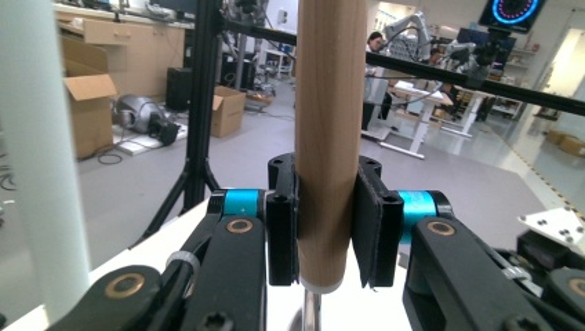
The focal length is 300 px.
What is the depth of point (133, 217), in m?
1.47
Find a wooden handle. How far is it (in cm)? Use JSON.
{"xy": [331, 18], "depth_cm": 7.6}
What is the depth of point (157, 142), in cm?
220.4
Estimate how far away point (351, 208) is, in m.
0.09
